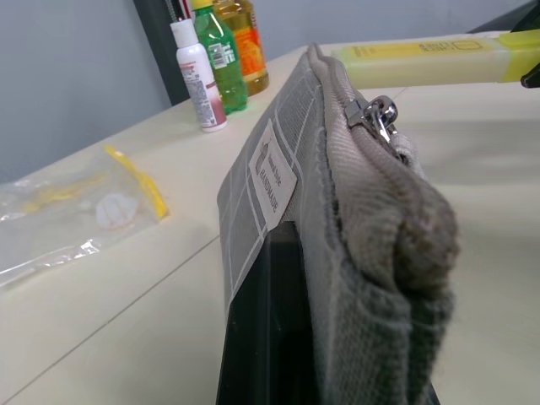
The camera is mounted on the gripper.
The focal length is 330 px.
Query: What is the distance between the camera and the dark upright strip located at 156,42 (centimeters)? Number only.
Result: 85.2
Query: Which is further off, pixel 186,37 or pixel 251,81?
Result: pixel 251,81
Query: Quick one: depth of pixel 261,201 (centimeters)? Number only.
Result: 13.5
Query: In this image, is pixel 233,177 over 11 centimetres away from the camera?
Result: yes
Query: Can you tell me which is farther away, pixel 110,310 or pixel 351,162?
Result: pixel 110,310
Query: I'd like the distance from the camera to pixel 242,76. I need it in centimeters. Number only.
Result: 49.9
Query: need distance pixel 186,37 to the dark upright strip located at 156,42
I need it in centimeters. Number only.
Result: 52.7
